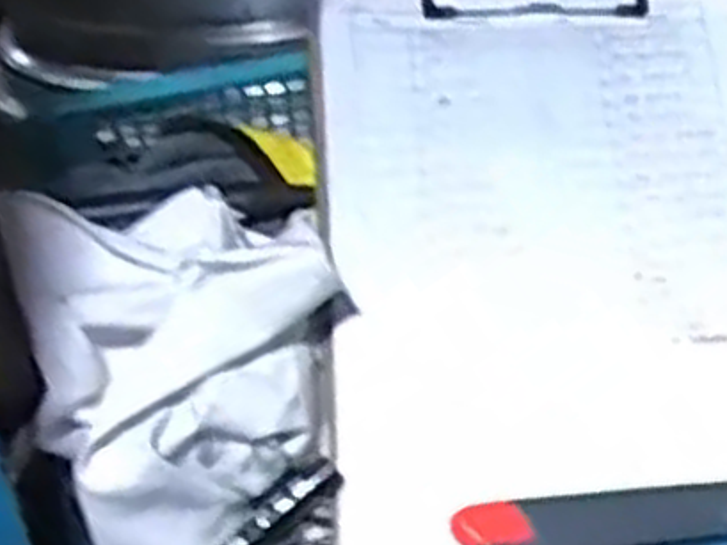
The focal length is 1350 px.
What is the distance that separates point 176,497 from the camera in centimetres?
54.8

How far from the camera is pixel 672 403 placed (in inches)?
22.36

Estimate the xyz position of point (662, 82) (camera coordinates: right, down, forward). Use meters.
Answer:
(0.148, -0.095, 0.664)

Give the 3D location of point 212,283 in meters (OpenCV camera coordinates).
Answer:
(-0.062, 0.004, 0.563)

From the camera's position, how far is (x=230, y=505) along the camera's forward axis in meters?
0.556

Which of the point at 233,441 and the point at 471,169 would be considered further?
the point at 471,169

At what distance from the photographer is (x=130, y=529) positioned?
0.546 metres

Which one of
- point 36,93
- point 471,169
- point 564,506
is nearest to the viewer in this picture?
point 564,506

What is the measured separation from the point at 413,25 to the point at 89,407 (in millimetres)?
250

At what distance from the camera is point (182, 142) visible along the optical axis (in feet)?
2.144

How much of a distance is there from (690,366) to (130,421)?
237 mm

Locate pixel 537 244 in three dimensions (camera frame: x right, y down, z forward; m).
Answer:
(0.079, -0.013, 0.610)

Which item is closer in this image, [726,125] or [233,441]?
[233,441]

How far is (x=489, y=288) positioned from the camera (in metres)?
0.596

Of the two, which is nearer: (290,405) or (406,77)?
(290,405)

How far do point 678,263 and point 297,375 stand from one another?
0.181 meters

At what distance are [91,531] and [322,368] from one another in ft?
0.380

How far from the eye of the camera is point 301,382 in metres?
0.569

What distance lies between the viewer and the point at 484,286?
1.957 feet

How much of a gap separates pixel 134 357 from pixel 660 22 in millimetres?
318

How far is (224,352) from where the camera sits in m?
0.548

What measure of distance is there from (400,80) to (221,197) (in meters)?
0.105

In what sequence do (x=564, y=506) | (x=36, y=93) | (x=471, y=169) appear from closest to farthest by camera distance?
(x=564, y=506) < (x=471, y=169) < (x=36, y=93)
